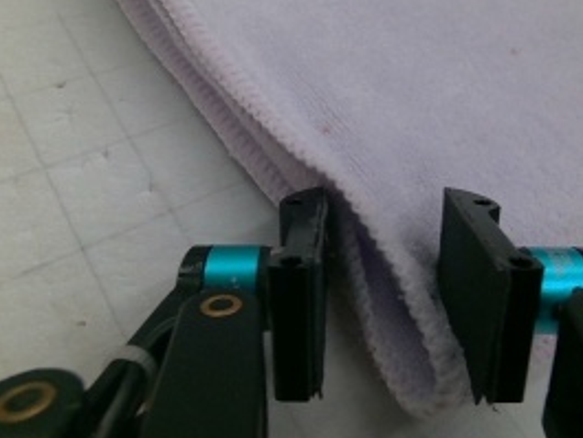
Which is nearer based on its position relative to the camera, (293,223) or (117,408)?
(117,408)

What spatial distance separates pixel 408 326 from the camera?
0.09 meters

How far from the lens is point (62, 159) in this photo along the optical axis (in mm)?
118

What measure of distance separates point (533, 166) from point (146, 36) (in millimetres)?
113

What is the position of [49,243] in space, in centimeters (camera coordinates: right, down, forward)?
(-5.1, 0.5, 10.7)

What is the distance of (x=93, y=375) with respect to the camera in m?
0.10

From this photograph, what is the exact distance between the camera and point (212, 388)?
55 millimetres

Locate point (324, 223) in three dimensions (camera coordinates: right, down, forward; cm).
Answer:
(0.6, 0.1, 8.6)

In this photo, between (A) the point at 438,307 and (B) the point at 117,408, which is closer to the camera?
(B) the point at 117,408

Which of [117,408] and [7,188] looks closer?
[117,408]

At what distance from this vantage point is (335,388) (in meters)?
0.10

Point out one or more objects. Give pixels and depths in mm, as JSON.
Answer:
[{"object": "towel", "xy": [533, 75], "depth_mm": 158}]

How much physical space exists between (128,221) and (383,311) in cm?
6.1

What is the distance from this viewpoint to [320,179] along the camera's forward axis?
98mm

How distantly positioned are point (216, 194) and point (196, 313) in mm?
54

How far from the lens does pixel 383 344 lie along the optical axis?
8.8 cm

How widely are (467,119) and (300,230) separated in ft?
0.27

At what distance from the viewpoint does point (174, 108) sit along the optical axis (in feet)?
0.42
